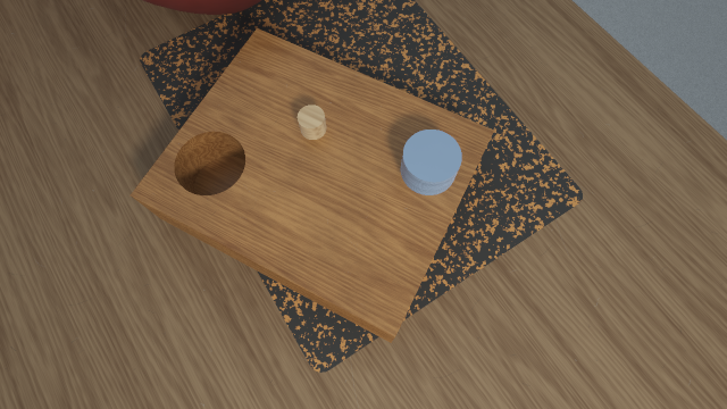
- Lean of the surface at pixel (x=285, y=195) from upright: 90 degrees
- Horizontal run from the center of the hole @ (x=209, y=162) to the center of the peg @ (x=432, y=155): 6.1 in
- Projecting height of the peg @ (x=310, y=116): 0.6 in
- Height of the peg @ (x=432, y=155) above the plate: 0.9 in
